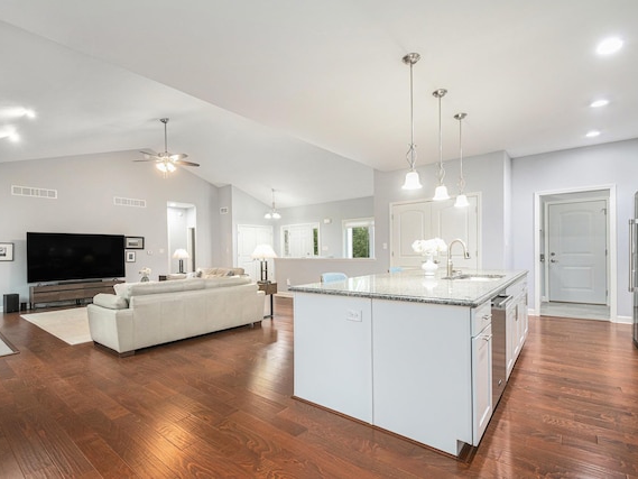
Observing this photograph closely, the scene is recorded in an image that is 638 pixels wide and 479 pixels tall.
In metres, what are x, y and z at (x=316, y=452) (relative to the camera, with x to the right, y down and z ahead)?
(-0.02, 1.22, 1.95)

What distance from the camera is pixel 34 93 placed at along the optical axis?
4.16 meters

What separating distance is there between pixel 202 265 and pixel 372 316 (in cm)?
900

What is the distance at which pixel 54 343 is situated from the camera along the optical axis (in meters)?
4.24

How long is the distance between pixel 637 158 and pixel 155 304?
22.4 feet

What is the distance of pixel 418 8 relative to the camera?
2160mm

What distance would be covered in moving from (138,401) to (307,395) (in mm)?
1324

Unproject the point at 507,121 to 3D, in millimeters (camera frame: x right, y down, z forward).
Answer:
(2279, -1428, 4206)

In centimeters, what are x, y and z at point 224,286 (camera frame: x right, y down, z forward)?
(-136, 68, 486)

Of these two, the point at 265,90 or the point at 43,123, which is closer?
the point at 265,90

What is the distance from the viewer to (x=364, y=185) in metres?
9.15

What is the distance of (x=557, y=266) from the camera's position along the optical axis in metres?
6.74

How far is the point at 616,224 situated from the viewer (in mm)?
5145

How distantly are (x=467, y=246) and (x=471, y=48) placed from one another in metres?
3.83

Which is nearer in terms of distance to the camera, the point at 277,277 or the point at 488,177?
the point at 488,177

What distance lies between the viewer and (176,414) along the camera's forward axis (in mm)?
2397

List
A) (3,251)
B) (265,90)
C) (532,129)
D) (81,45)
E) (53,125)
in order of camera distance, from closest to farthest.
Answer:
(81,45)
(265,90)
(532,129)
(53,125)
(3,251)

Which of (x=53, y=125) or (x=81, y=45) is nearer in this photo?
(x=81, y=45)

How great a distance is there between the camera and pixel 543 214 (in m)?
6.62

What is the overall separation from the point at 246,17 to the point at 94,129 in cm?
561

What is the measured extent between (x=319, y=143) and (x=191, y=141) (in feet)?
15.0

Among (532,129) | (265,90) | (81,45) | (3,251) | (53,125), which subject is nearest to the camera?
(81,45)

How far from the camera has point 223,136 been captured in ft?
25.0
